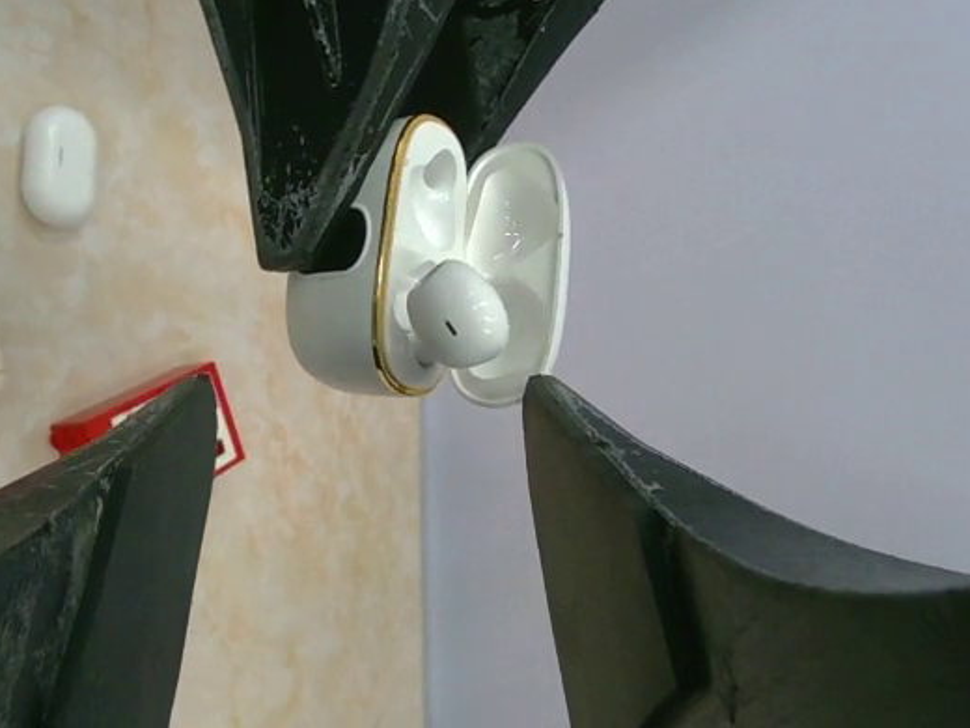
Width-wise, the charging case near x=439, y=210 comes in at 4.1 cm.
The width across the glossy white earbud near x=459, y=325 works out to 1.6 cm.
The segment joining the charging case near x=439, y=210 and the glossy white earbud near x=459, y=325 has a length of 3.1 cm.
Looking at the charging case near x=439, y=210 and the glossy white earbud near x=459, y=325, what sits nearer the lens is the glossy white earbud.
